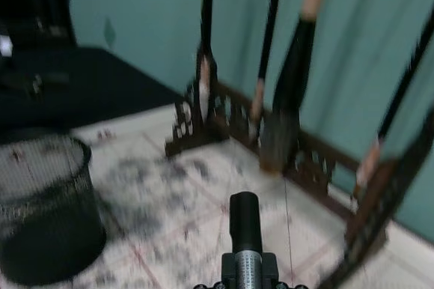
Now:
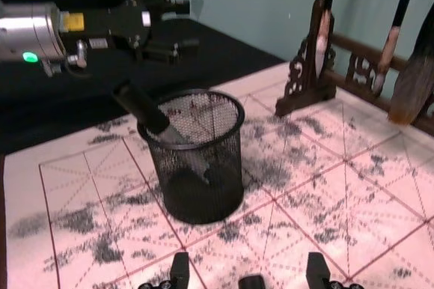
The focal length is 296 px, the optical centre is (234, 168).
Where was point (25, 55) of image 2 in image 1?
out of view
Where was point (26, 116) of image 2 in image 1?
out of view
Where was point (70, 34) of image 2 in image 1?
out of view
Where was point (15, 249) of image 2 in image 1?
out of view
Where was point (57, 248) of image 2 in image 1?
out of view
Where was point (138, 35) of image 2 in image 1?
out of view
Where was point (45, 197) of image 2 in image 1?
out of view
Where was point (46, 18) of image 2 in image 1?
out of view
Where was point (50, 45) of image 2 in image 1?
out of view
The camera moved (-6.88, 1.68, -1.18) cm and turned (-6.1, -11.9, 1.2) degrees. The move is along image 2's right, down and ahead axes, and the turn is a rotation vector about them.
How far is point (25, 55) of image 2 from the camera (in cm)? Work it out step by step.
Match in image 1: out of view, so can't triangulate
Depth by eye ~ 31.0 cm
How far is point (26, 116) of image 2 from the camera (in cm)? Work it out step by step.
Match in image 1: out of view, so can't triangulate
Depth by eye ~ 44.4 cm
